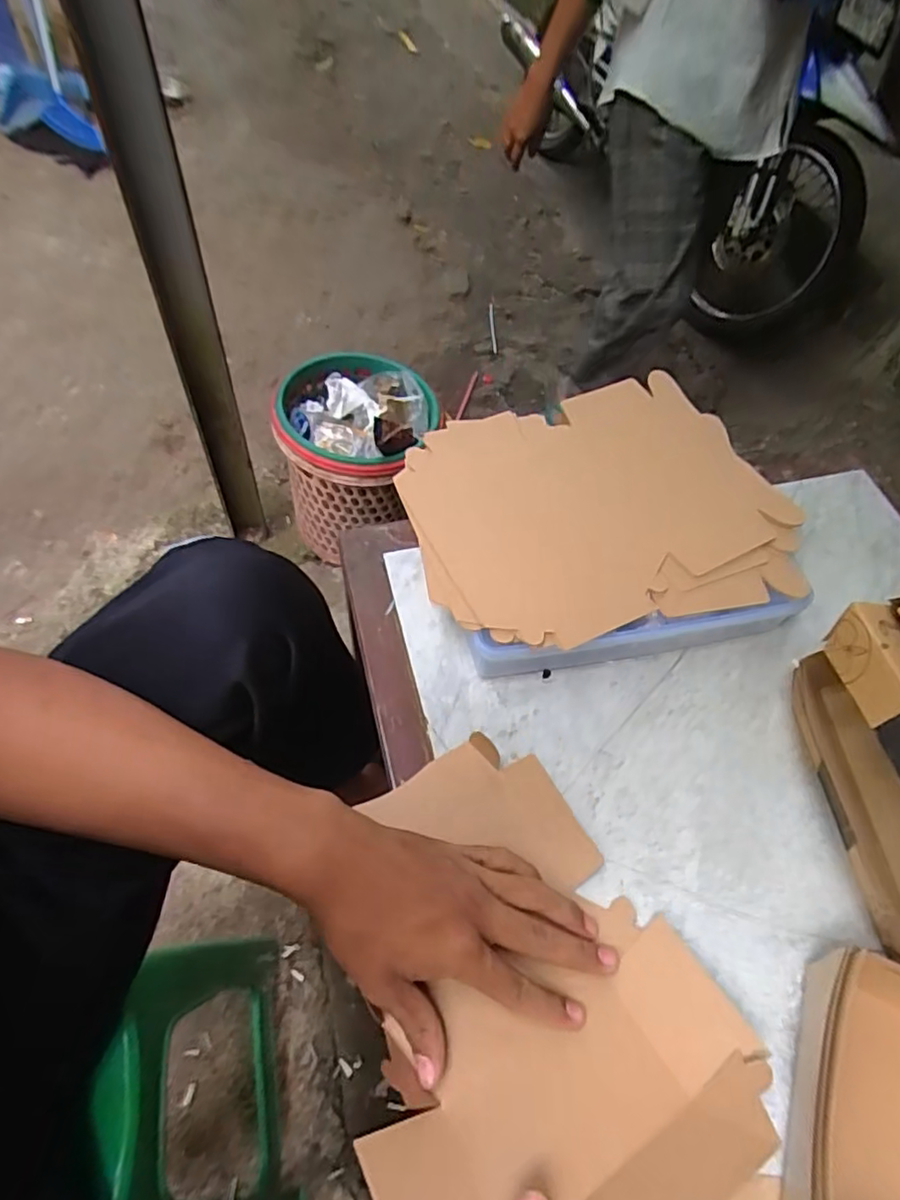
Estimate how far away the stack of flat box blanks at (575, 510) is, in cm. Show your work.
Endpoints: (428, 597), (803, 513)
Real size ≈ 31.4 cm
Apparent size = √((803 - 428)² + (597 - 513)²) = 384 px
Focal length ≈ 620 px
Distance = focal length × real size / apparent size = 620 × 31.4 / 384 = 50.7 cm
